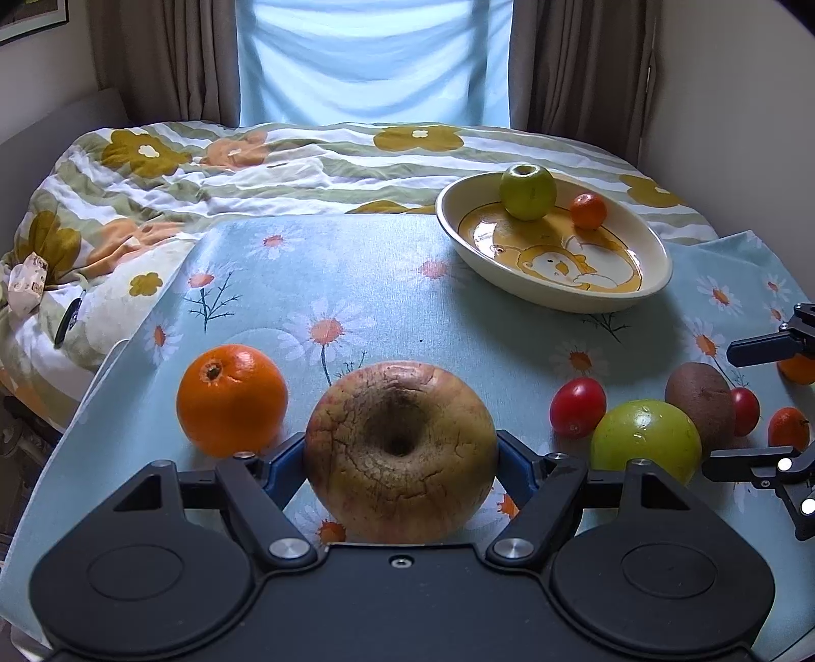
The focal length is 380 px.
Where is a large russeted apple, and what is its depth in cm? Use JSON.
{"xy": [400, 456], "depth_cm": 11.8}
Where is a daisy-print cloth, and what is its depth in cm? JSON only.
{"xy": [366, 288], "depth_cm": 26.7}
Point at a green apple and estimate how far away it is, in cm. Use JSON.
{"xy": [655, 431], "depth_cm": 13.2}
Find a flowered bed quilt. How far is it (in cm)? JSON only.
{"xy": [126, 203], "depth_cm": 75.7}
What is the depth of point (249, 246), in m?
0.31
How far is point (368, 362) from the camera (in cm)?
22.2
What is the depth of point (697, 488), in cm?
15.5
